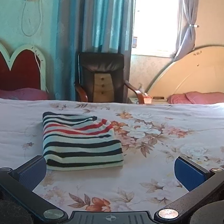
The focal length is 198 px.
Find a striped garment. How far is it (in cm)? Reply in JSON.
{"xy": [81, 139], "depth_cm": 59.2}
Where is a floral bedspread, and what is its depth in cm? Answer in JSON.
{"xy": [163, 136], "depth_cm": 73.3}
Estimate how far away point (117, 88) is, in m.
1.982
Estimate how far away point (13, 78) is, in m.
2.028
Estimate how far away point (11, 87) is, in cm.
203.5
